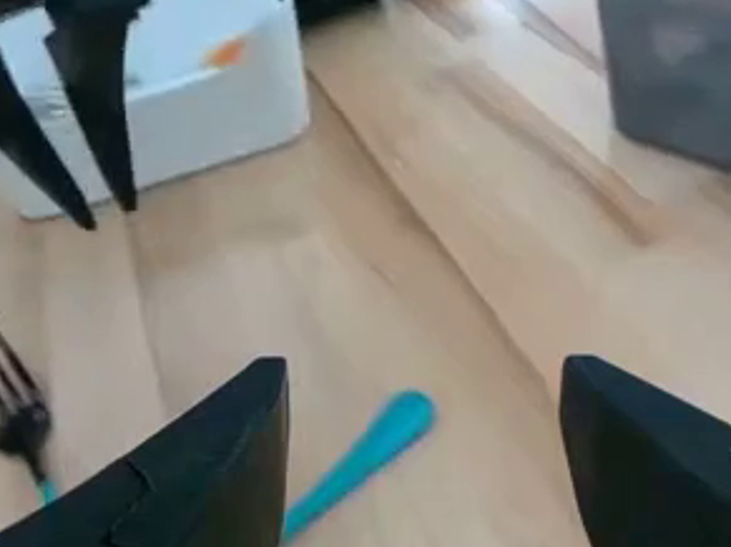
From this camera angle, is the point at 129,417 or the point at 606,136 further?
the point at 606,136

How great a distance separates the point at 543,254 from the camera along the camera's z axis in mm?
354

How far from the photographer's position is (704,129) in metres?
0.37

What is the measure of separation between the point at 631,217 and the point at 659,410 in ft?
0.95

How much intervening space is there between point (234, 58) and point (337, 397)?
19.8 centimetres

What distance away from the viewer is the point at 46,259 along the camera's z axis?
423 millimetres

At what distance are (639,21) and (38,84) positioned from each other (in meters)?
0.31

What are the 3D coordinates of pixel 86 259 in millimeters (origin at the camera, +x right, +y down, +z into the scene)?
(-144, -7, 418)

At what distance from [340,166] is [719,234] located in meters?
0.19

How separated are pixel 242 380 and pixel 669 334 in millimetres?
248

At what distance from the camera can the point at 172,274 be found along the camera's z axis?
0.39 meters

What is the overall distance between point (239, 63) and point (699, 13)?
0.22 metres

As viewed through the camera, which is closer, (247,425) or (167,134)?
(247,425)

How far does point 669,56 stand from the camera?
0.36 meters

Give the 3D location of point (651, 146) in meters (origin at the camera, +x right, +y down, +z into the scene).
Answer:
(0.141, -0.062, 0.397)

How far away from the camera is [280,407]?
9.0cm

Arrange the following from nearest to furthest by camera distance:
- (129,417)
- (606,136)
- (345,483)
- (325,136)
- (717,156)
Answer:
(345,483) → (129,417) → (717,156) → (606,136) → (325,136)

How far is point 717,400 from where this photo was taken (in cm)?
28.3

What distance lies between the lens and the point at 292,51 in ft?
1.41

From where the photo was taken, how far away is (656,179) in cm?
37.8

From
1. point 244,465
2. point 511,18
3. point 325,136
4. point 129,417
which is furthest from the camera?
point 511,18

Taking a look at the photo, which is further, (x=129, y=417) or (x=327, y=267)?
(x=327, y=267)

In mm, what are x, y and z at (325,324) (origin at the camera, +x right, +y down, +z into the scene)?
(-17, 22, 348)
